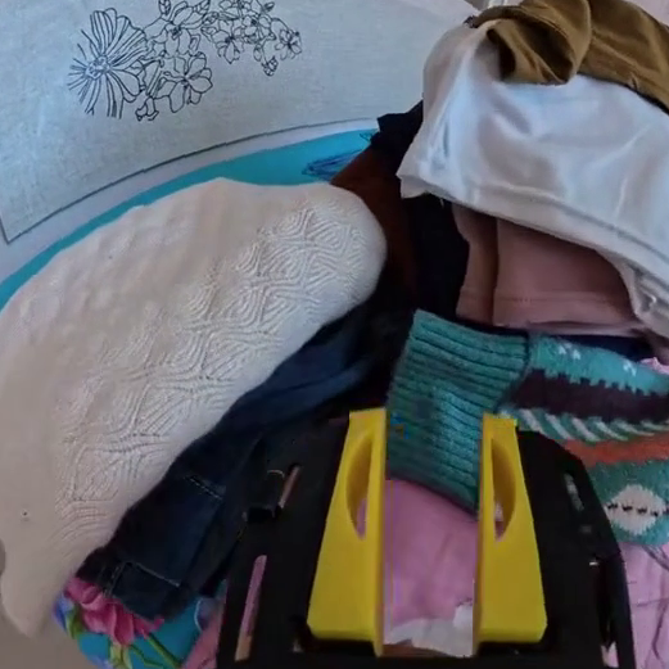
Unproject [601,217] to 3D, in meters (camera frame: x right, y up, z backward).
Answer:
(0.115, 0.060, -0.132)

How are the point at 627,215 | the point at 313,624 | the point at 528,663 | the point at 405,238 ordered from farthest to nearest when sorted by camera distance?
the point at 405,238, the point at 627,215, the point at 313,624, the point at 528,663

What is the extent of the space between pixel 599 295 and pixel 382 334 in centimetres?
12.4

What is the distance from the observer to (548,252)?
15.3cm

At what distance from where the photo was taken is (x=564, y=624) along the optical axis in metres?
0.041

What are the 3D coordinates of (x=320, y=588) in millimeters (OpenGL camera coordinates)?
(-6, -50, -61)

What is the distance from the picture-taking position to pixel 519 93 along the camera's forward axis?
0.152 meters

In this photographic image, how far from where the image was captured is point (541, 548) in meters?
0.058

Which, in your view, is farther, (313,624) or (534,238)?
(534,238)

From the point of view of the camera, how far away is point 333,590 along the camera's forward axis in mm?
60

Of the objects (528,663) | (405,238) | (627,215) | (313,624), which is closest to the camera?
(528,663)

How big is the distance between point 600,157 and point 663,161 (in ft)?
0.131

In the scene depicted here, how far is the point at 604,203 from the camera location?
133 millimetres

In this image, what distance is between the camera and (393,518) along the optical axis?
17.1 cm

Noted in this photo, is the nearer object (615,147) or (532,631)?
(532,631)

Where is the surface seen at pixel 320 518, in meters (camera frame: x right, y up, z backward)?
(-0.005, -0.042, -0.078)

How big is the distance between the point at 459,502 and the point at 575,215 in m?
0.158

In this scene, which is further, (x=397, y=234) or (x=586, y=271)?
(x=397, y=234)

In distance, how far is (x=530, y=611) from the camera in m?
0.046

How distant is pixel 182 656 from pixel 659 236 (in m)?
0.314

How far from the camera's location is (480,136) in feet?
0.525

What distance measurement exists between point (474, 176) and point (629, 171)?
80mm

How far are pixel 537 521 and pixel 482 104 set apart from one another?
0.621 feet
